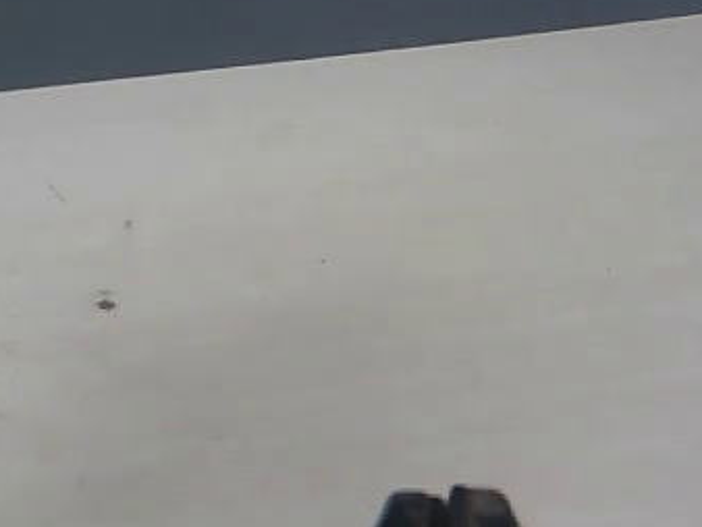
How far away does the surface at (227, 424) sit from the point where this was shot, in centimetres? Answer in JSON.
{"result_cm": 38.5}
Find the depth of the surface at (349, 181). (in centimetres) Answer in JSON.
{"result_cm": 51.8}
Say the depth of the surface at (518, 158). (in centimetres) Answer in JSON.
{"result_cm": 51.9}
